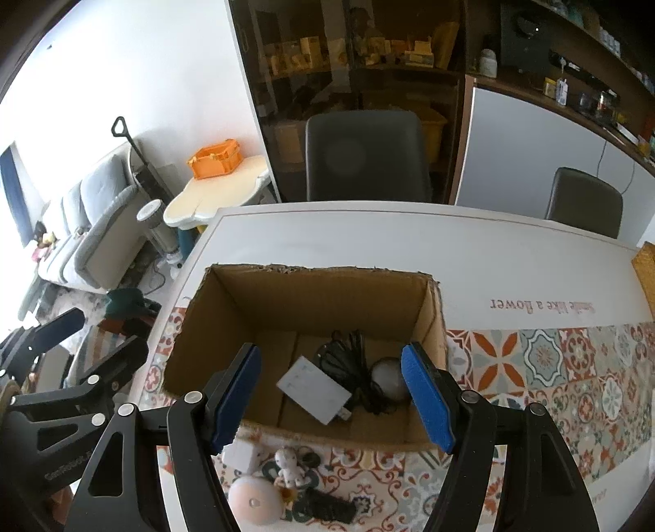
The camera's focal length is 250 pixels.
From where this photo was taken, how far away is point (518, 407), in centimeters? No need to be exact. about 24 cm
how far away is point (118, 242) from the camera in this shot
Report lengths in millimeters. about 1305 mm
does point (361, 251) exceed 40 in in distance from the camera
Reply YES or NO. NO
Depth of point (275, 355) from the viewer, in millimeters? about 333 mm
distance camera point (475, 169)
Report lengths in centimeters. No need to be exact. about 80 cm
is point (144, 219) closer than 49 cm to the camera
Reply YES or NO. NO
